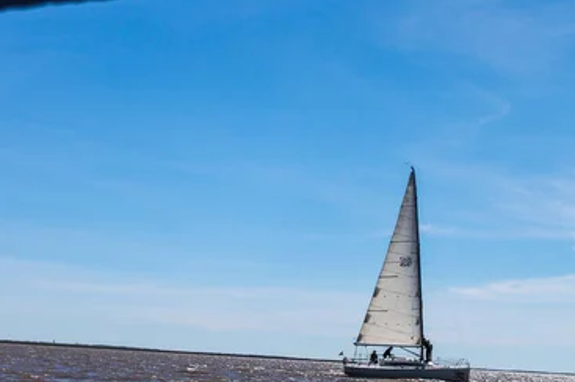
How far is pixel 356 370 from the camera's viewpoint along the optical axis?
164ft

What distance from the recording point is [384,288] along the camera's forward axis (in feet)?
170

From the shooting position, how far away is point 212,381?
36.3m

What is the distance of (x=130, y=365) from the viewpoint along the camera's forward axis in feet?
202

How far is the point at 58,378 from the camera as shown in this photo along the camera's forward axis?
31.5 metres

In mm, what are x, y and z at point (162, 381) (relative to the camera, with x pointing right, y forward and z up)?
(-4920, 34332, -7483)

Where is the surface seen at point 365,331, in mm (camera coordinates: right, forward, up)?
(4730, 52468, -8463)

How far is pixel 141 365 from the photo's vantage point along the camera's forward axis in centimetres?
6260

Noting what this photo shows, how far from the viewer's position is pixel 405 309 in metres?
51.5

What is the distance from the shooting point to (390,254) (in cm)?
5162

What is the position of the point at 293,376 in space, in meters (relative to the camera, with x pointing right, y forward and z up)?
(0.41, 56.76, -12.11)

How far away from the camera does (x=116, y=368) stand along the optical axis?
50.8 metres
